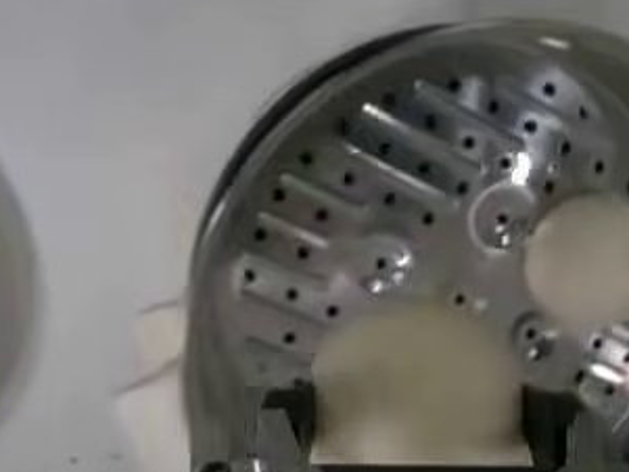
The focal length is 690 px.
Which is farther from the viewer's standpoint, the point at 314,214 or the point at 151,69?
the point at 151,69

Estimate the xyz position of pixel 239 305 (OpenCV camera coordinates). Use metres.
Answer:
(-0.039, 0.037, 0.372)

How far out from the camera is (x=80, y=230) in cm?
49.8

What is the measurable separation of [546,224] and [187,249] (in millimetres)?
262

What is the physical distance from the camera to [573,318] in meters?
0.364

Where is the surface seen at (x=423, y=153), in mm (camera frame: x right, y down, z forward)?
(58, -44, 364)

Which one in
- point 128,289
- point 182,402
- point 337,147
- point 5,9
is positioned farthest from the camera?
point 128,289

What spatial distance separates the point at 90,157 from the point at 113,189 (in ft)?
0.084

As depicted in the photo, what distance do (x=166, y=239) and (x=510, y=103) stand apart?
0.265 metres

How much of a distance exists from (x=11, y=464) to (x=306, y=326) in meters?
0.288

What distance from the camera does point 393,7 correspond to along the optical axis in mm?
496

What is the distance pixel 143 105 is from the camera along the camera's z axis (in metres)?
0.486

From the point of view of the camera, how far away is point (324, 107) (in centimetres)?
35.1

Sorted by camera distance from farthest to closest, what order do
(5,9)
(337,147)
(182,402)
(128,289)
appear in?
(128,289), (5,9), (337,147), (182,402)

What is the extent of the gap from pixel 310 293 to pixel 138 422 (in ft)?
0.351

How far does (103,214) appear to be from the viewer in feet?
1.634

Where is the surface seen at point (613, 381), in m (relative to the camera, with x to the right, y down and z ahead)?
(0.181, 0.088, 0.403)

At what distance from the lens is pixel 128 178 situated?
1.624ft

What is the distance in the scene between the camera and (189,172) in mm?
500

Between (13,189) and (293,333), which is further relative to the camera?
(13,189)

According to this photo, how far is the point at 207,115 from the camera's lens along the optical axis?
49.4cm

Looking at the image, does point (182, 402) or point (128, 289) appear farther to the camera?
point (128, 289)

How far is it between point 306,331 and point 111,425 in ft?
0.750
